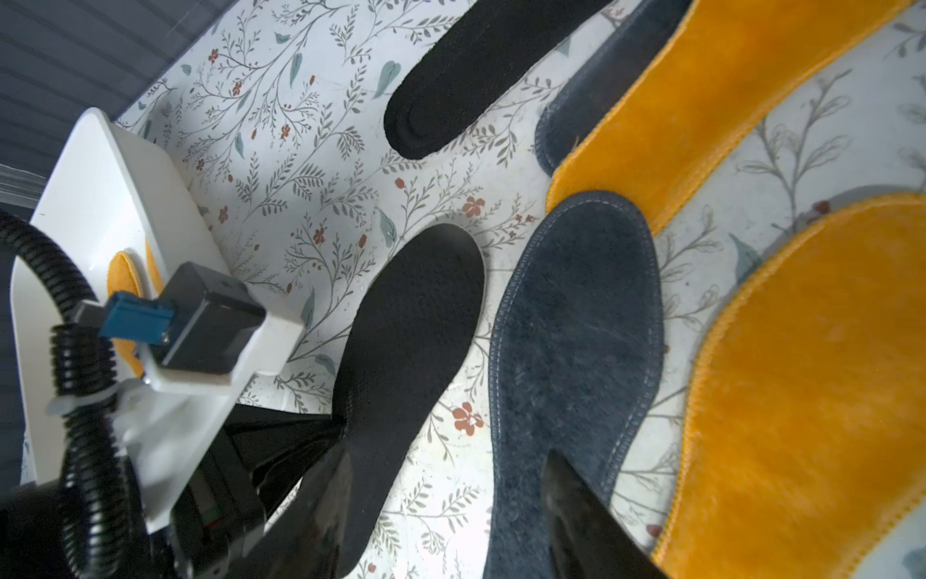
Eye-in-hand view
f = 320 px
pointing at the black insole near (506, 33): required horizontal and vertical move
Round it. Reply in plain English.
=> It needs 4 centimetres right and 13 centimetres up.
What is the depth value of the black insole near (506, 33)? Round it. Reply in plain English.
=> 21 centimetres from the camera.
